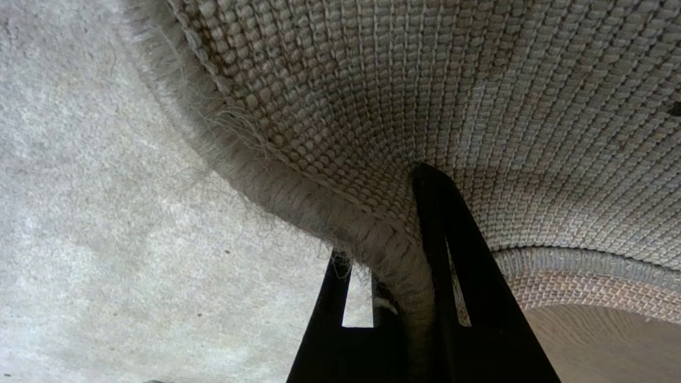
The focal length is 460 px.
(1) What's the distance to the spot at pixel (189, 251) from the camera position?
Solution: 31.8 cm
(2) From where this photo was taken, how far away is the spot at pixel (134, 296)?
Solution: 37.1 cm
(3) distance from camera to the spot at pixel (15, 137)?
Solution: 23.7 cm
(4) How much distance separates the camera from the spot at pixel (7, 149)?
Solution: 24.3 cm
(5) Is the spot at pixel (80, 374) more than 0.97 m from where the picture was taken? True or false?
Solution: false
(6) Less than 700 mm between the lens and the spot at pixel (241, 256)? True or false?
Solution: true
